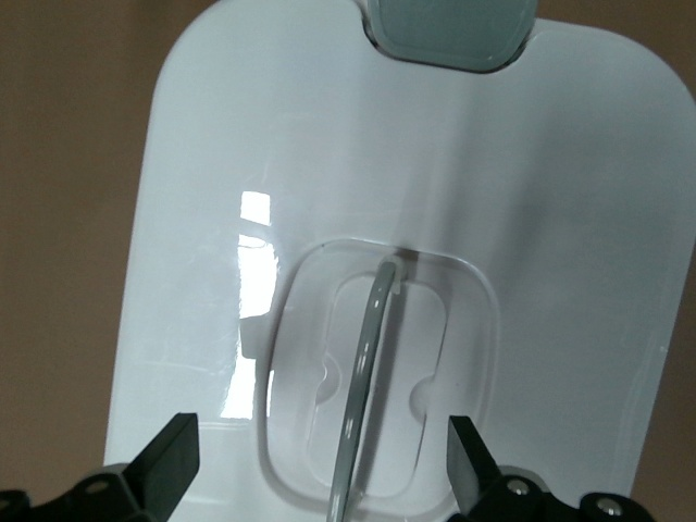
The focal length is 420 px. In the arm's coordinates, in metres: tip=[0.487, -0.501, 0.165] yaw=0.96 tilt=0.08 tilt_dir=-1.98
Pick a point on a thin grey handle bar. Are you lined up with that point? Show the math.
Thin grey handle bar: at (368, 359)
Where the gripper would land: (336, 386)
Gap right in the picture ~ 0.015 m
Gap up in the picture ~ 0.015 m
Picture right, in the arm's axes = (cos(yaw), sin(yaw)) = (cos(0.96), sin(0.96)) = (0.574, 0.819)
Picture up, in the arm's axes = (-sin(yaw), cos(yaw)) = (-0.819, 0.574)
Move = gap right * picture right + gap up * picture up = 0.015 * (0.574, 0.819) + 0.015 * (-0.819, 0.574) = (-0.004, 0.021) m
New position = tip + move = (0.487, -0.501) + (-0.004, 0.021) = (0.483, -0.480) m
Distance to move = sqrt((-0.004)**2 + 0.021**2) = 0.021 m
Lined up (within 0.02 m)? 0.021 >= 0.02, so no
